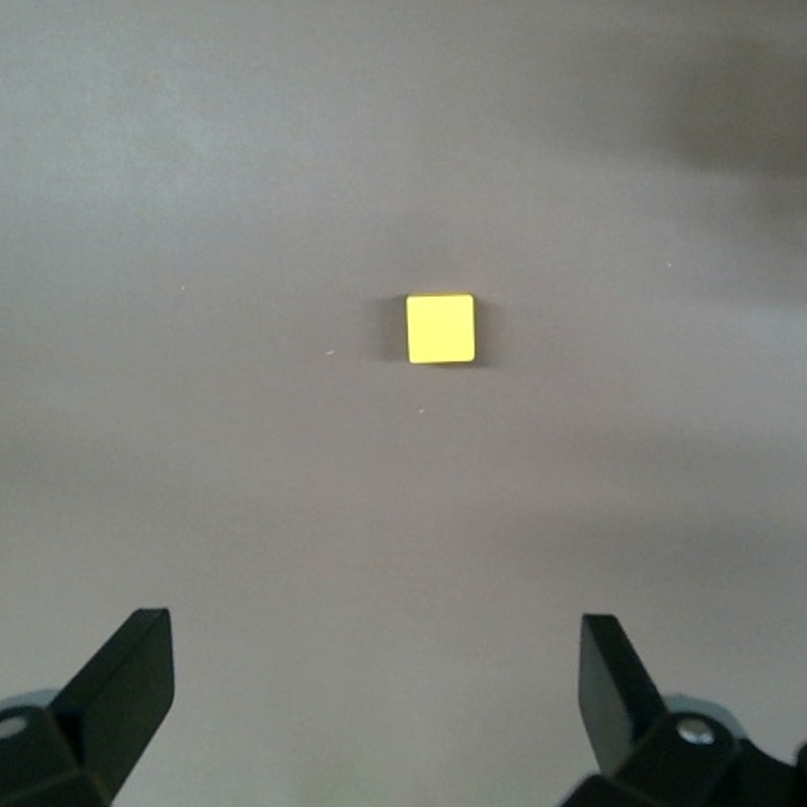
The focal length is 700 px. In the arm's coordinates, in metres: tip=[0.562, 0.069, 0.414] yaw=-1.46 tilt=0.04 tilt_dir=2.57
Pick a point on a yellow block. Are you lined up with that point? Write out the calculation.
Yellow block: pixel (443, 320)
Going straight down, the gripper lands at: (423, 376)
Gap right in the picture ≈ 0.015 m
Gap up in the picture ≈ 0.049 m
Picture right, in the arm's axes = (cos(yaw), sin(yaw)) = (cos(-1.46), sin(-1.46)) = (0.111, -0.994)
Picture up, in the arm's axes = (-sin(yaw), cos(yaw)) = (0.994, 0.111)
Move = gap right · picture right + gap up · picture up = 0.015 · (0.111, -0.994) + 0.049 · (0.994, 0.111) = (0.050, -0.009) m
Target = tip + move = (0.562, 0.069) + (0.050, -0.009) = (0.612, 0.060) m
Distance to move = √(0.050² + (-0.009)²) = 0.051 m
Lined up (within 0.02 m)? 0.051 ≥ 0.02, so no
